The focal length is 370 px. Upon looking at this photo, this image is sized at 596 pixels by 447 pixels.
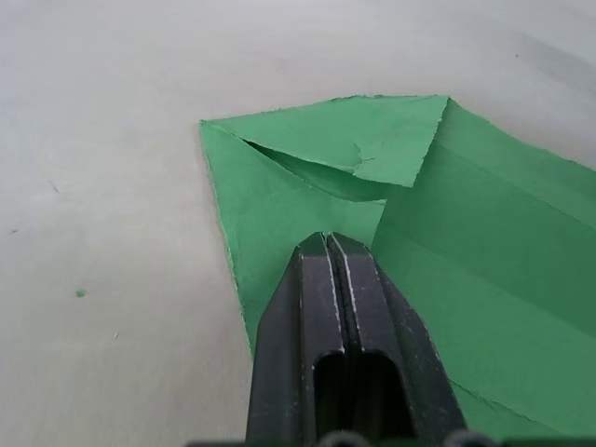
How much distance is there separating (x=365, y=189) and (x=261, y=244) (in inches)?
1.52

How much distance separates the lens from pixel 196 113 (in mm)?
127

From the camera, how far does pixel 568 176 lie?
0.14 metres

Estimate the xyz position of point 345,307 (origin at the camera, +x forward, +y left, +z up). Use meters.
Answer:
(0.065, -0.008, -0.015)

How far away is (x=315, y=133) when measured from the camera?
127 millimetres

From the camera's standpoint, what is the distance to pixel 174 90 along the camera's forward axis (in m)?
0.13

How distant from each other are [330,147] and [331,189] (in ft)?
0.05

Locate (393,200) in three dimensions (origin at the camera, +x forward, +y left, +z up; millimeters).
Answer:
(117, -30, 7)

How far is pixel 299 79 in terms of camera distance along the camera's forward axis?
146 mm

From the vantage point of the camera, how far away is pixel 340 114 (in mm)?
138

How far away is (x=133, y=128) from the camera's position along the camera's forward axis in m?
0.12

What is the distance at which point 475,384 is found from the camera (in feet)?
0.30

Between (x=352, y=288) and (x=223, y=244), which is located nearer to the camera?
(x=352, y=288)

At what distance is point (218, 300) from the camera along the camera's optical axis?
0.310 ft

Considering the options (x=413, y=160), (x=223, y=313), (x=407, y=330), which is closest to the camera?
(x=407, y=330)

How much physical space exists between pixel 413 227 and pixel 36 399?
105 mm

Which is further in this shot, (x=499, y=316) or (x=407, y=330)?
(x=499, y=316)

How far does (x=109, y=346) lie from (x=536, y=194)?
0.482 ft

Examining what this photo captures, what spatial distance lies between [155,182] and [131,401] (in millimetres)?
61

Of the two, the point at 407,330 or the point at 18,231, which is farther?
the point at 18,231

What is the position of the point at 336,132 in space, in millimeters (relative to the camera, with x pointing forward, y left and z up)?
(129, -13, 31)

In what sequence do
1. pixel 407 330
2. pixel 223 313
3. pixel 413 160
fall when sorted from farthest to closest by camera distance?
pixel 413 160
pixel 223 313
pixel 407 330

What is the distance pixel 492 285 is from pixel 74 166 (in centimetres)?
13.1
